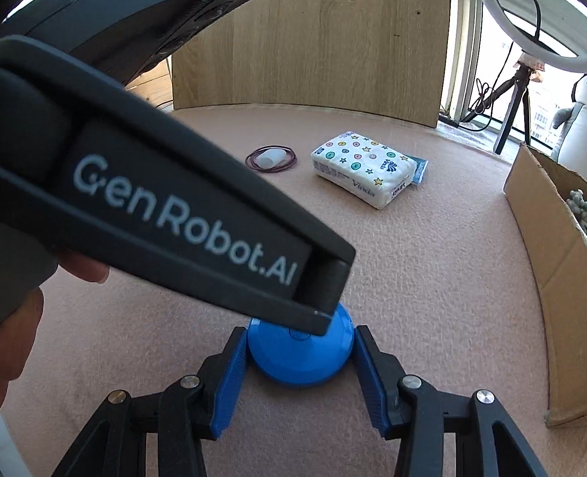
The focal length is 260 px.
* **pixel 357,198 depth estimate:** 20.2 centimetres
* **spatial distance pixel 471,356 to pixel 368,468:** 8.0 centimetres
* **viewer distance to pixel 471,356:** 10.3 centimetres
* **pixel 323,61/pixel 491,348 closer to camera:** pixel 491,348
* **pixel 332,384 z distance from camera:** 10.3 centimetres
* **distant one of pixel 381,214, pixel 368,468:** pixel 381,214
